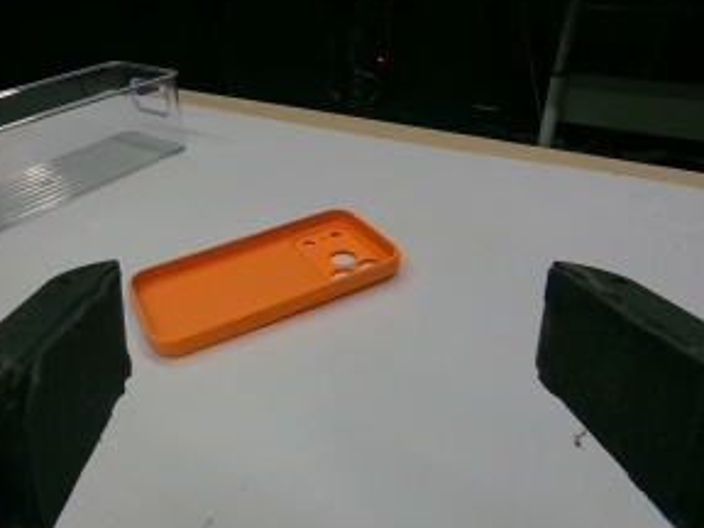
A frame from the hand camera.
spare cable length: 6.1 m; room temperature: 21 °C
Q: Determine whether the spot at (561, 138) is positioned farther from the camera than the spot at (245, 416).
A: Yep
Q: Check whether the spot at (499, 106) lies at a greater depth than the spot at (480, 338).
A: Yep
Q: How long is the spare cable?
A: 6.1 m long
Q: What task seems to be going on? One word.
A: Grasping
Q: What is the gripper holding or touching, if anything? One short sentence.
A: The gripper isn't holding or touching anything.
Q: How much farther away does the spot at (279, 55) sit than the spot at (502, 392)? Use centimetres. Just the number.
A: 148.3
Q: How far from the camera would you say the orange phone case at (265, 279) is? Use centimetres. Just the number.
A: 31.5
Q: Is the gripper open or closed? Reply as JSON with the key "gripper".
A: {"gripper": "open"}
